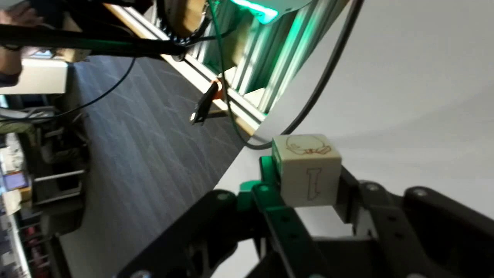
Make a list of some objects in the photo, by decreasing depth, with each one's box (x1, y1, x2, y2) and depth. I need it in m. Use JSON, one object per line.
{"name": "white box", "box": [1, 251, 15, 266], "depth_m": 5.659}
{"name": "black office chair", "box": [0, 106, 90, 164], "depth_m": 4.326}

